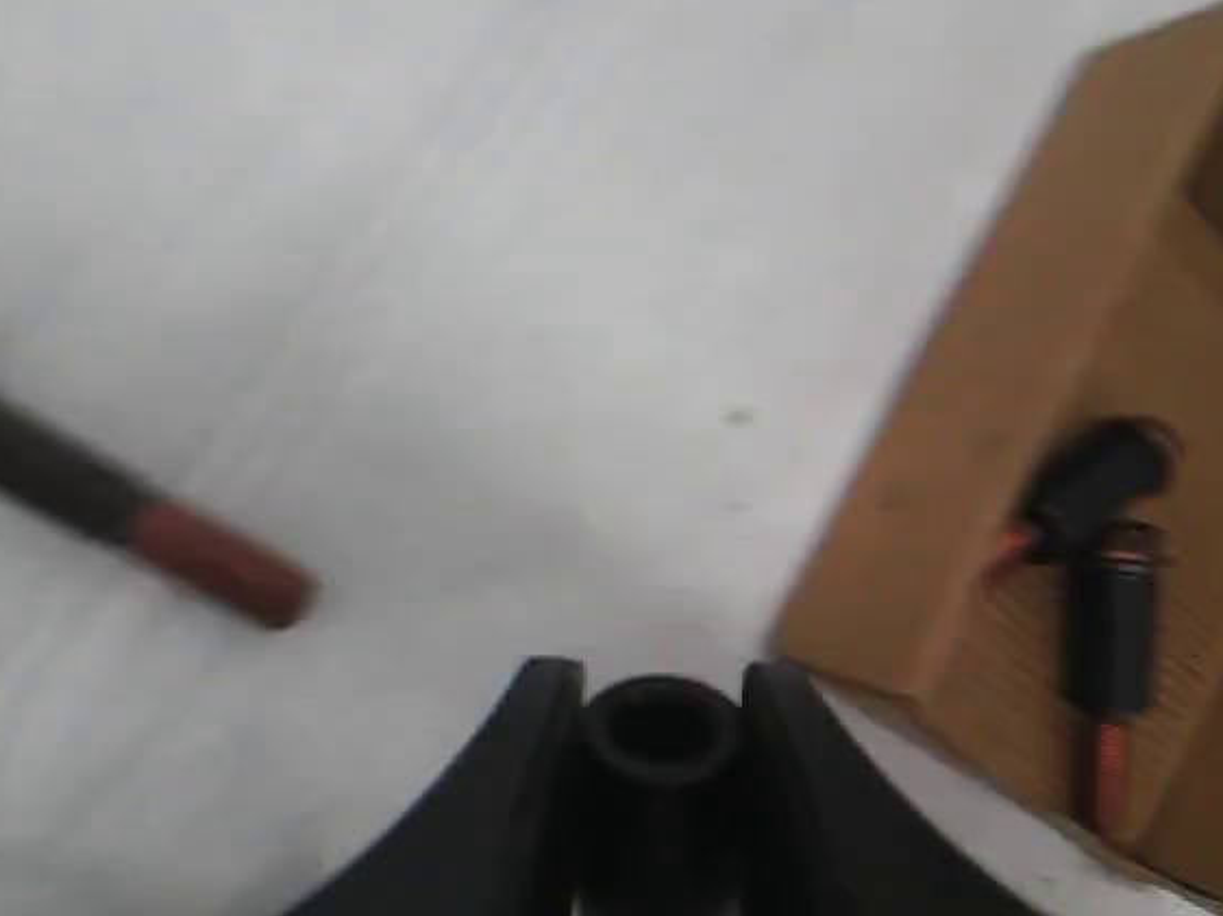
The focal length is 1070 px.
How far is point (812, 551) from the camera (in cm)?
22.0
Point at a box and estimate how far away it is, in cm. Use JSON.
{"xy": [932, 501], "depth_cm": 19.6}
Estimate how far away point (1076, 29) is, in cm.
24.4
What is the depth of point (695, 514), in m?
0.205
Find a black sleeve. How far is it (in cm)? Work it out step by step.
Location: (653, 849)
Edge pixels: (587, 845), (735, 851)
Apparent size = √((735 − 587)² + (851 − 845)²) = 148 px
True size ≈ 1.5 cm
Depth = focal length × true size ÷ apparent size = 1070 × 1.5 ÷ 148 = 10.8 cm
